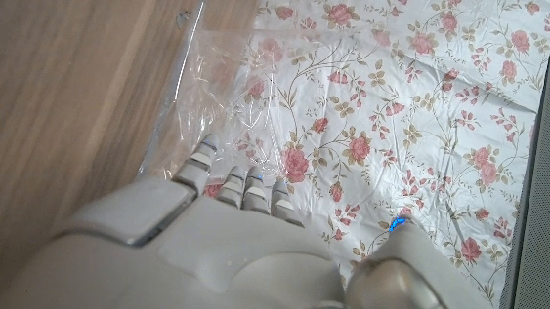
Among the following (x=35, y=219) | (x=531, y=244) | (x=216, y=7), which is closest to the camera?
(x=35, y=219)

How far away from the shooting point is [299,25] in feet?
1.859

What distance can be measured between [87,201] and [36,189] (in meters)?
0.046

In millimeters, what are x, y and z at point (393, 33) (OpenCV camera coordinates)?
(321, -303, 588)

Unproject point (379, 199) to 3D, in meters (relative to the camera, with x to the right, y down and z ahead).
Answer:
(0.269, 0.107, 0.547)

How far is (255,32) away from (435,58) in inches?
19.44

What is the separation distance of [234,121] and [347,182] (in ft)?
1.053

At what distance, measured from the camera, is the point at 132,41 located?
0.568 feet

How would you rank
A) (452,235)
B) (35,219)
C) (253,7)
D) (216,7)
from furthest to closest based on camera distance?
(452,235)
(253,7)
(216,7)
(35,219)

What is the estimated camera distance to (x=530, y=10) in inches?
24.50

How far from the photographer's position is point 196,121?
35.7 cm

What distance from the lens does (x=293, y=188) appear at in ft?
1.813

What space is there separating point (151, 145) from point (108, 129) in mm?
69

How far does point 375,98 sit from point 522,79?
0.443 meters

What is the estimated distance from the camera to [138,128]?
21.2 centimetres

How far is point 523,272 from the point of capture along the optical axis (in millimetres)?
1032

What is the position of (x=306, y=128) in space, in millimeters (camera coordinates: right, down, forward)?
(83, -64, 573)

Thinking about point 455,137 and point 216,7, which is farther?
point 455,137

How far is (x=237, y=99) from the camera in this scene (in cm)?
54.6

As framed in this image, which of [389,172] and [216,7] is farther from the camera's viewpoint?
[389,172]

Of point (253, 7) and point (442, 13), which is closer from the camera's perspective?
point (253, 7)

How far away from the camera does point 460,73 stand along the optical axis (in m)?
0.597

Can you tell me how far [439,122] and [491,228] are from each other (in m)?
0.312
